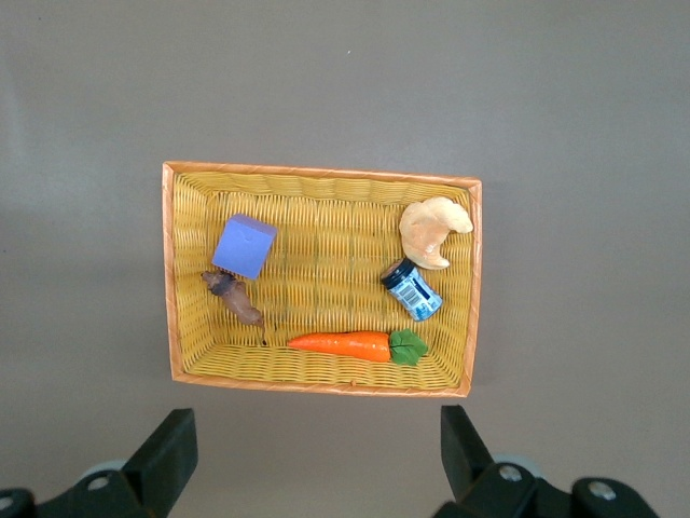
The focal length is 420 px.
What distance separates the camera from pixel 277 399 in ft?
1.994

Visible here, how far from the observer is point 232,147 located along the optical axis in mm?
566

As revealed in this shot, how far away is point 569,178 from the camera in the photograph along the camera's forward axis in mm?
571

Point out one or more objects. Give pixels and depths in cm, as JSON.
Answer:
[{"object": "yellow tray", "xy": [323, 175], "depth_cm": 50.9}]

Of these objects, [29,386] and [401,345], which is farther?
[29,386]

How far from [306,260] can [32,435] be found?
486 mm

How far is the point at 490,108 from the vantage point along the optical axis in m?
0.560

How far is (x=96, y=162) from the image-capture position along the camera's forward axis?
1.864 ft

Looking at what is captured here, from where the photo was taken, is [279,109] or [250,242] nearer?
[250,242]

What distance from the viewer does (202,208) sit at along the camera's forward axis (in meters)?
0.553

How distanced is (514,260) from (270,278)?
1.128ft

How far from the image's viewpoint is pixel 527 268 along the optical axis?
586 mm

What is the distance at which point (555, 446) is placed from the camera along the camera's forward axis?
0.618m

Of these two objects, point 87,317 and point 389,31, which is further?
point 87,317

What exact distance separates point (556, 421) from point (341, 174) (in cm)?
47.9

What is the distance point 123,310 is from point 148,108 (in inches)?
11.14

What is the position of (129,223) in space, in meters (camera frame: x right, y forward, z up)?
(-0.303, 0.578, 0.051)

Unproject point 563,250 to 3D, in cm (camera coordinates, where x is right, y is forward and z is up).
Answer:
(30.3, 58.3, 1.4)
